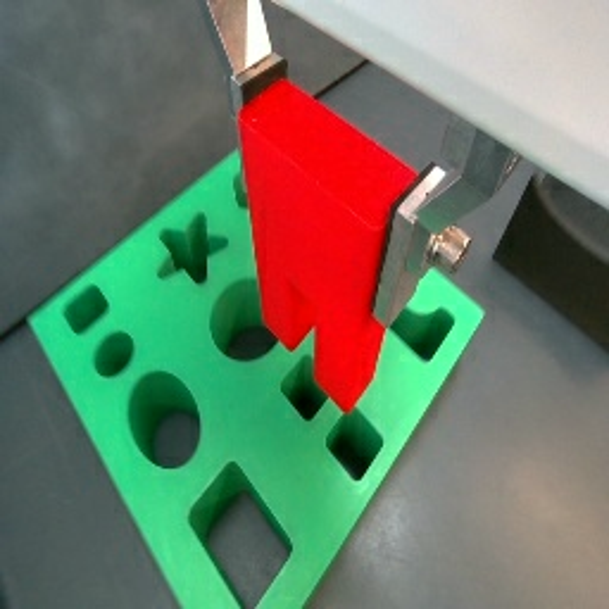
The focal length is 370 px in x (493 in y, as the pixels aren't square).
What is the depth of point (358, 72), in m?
0.481
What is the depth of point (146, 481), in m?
0.210
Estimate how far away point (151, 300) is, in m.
0.265
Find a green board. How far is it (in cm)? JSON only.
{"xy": [167, 322], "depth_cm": 25.7}
